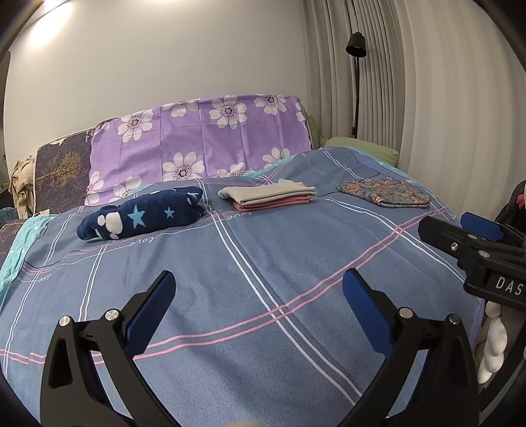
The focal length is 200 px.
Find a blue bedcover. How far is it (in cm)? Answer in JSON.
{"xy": [260, 335], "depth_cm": 22.2}
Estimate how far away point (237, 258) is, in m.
0.36
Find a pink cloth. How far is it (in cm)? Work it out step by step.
Pixel: (295, 199)
Edge pixels: (234, 206), (310, 200)
Apparent size = √((310 − 234)² + (206 − 200)²) = 76 px
Physical size ≈ 21.7 cm
Distance from the camera = focal length × physical size ÷ apparent size = 200 × 21.7 ÷ 76 = 57.1 cm
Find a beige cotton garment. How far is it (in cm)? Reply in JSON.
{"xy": [245, 196], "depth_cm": 55.3}
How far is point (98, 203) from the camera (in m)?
0.81
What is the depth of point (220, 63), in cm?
109.8
